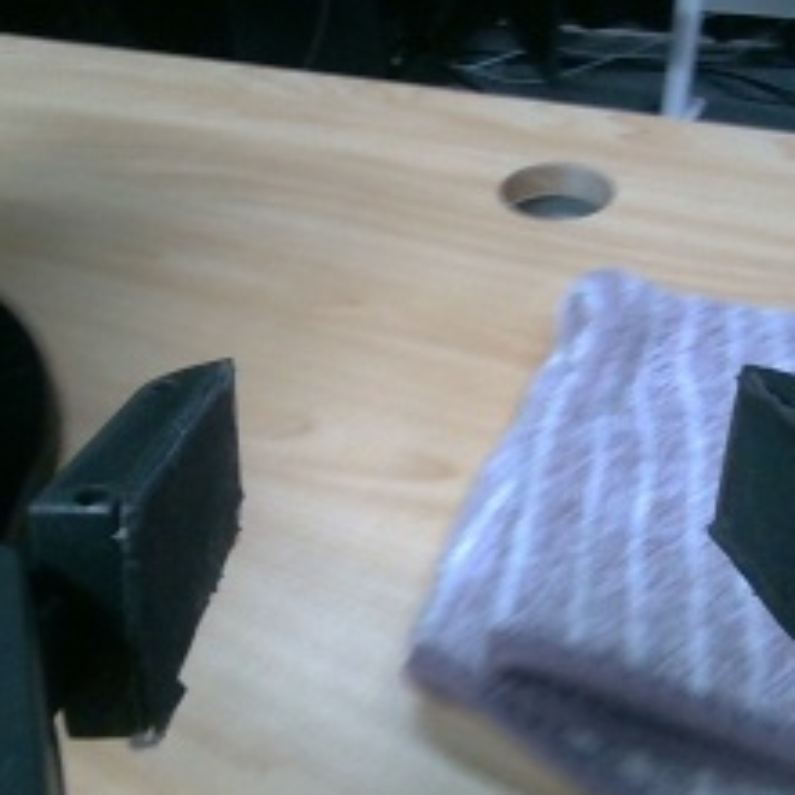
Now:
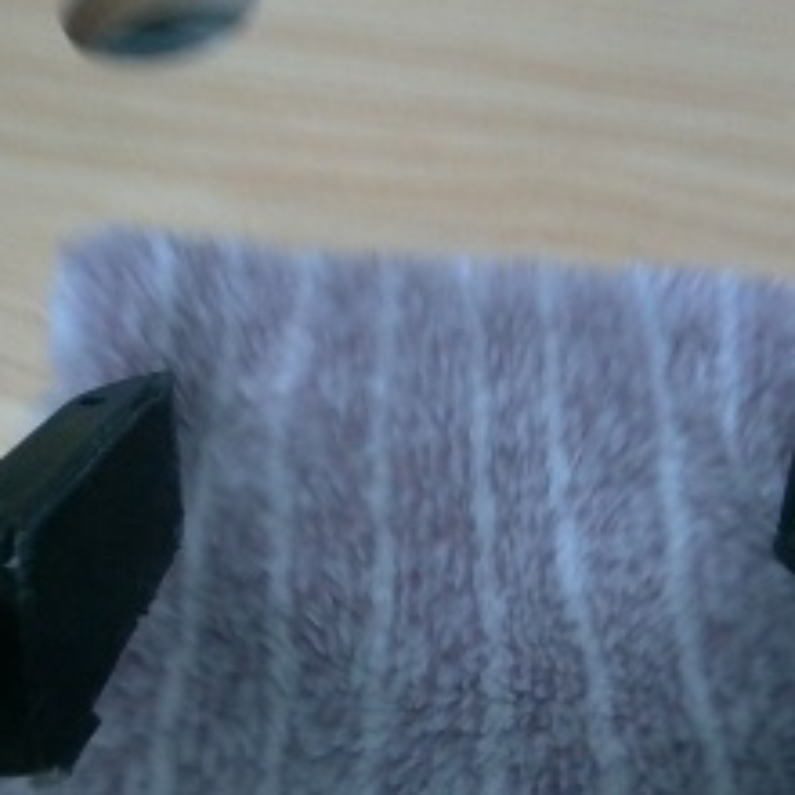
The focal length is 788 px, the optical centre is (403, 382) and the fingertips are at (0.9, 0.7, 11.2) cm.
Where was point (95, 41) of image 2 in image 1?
[518, 208]
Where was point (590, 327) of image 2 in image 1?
out of view
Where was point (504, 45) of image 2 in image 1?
[769, 227]
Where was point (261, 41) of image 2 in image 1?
[620, 214]
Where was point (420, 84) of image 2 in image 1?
[719, 243]
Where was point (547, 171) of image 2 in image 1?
out of view
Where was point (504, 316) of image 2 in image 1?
[791, 331]
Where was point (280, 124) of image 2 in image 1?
[636, 255]
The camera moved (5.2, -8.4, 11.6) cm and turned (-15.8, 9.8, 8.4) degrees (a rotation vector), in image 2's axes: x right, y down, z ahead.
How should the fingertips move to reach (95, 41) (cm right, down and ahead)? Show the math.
In image 1: (518, 208)
Lens distortion: small
Without the rotation = (518, 208) rotated by (15.8, -9.8, -8.4) degrees = (341, -45)
Shift in x = 341 − 95 = 246 px
Pixels from centre = 341 − 403 = -62 px
Depth = (focal length × move right − pixels from centre × move ahead) ÷ shift = (788 × 5.2 − (-62) × 11.6) ÷ 246 = (4097.6 − (-719.2)) ÷ 246 = 4816.8 ÷ 246 = 19.6 cm
Right of the camera = (x − centre x) × depth ÷ focal length = (95 − 403) × 19.6 ÷ 788 = -7.7 cm
Down from the camera = (y − centre y) × depth ÷ focal length = (41 − 382) × 19.6 ÷ 788 = -8.5 cm
From the fingertips = (right, down, depth) − fingertips = (-7.7, -8.5, 19.6) − (0.9, 0.7, 11.2) = (-8.6, -9.2, 8.4) cm
If I closed now, would that point be between the fingertips? no
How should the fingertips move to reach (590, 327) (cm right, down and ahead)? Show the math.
In image 1: out of view, so can't triangulate
Depth ≈ 14.0 cm
Right of the camera = (x − centre x) × depth ÷ focal length = (590 − 403) × 14.0 ÷ 788 = 3.3 cm
Down from the camera = (y − centre y) × depth ÷ focal length = (327 − 382) × 14.0 ÷ 788 = -1.0 cm
From the fingertips = (right, down, depth) − fingertips = (3.3, -1.0, 14.0) − (0.9, 0.7, 11.2) = (2.4, -1.7, 2.8) cm
If I closed now, would that point be between the fingertips? no
